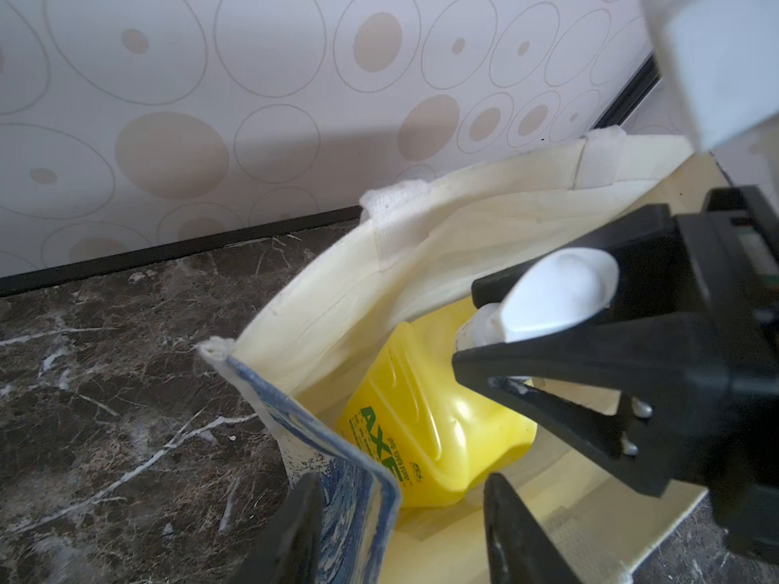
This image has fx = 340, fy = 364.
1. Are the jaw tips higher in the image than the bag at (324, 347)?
no
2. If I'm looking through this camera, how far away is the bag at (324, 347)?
17.3 cm
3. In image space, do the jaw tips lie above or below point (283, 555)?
above
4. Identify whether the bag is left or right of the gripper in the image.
left
